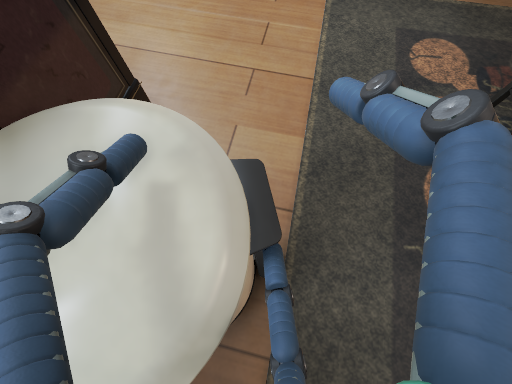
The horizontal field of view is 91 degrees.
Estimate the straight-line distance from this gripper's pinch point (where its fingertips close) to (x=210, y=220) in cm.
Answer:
4.1

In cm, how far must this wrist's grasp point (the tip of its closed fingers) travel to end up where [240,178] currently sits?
3.3

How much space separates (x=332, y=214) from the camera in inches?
21.61

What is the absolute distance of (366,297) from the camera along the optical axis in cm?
49.0

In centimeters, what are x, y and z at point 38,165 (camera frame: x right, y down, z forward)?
(-14.4, -1.8, 16.8)

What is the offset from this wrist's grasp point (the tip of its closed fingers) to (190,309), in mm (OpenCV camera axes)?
(-34, 82, -18)

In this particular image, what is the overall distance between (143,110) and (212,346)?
0.583 feet

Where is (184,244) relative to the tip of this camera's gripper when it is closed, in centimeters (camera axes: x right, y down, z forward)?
(-4.0, 4.6, -0.9)

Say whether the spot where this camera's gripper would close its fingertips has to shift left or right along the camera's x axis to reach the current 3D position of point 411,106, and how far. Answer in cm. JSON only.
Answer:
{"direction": "right", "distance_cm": 5.4}

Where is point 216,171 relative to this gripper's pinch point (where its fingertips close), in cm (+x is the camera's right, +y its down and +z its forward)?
(-2.5, -0.2, 1.8)

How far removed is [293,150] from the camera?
2.005ft

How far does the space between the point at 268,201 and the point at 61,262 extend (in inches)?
5.26

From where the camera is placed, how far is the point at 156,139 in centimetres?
18.6

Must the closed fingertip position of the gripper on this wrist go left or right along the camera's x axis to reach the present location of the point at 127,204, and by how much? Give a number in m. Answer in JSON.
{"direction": "left", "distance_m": 0.076}

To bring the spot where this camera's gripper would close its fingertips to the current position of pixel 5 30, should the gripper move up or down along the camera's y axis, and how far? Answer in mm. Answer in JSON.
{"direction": "up", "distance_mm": 187}

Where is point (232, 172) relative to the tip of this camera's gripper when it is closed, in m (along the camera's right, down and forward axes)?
(-0.014, -0.002, 0.029)

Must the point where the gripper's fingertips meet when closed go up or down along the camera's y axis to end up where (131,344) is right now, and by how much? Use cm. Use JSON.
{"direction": "down", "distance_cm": 9.7}

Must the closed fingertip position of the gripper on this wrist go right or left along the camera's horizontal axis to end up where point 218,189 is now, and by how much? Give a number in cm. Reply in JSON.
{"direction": "left", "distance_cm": 2.2}

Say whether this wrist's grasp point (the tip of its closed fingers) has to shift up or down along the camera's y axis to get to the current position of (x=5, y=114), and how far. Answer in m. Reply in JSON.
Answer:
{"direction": "up", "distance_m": 0.090}
